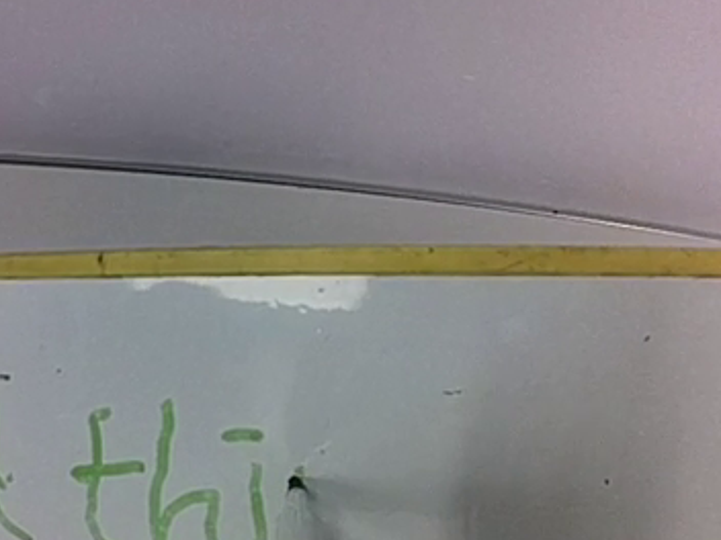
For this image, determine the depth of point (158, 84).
About 64.4 cm.
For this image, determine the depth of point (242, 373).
About 14.3 cm.
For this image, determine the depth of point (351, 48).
About 55.5 cm.
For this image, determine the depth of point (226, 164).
About 67.4 cm.
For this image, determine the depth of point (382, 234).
About 52.2 cm.
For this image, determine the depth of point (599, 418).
About 13.7 cm.
